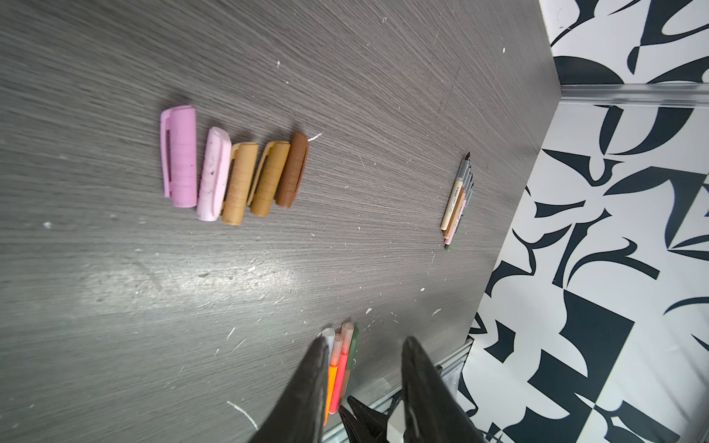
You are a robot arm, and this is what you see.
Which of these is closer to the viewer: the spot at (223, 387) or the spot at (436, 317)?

spot at (223, 387)

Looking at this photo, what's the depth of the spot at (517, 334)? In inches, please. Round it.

28

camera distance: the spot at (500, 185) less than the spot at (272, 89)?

no

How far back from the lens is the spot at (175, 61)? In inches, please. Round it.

6

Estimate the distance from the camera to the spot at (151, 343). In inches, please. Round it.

7

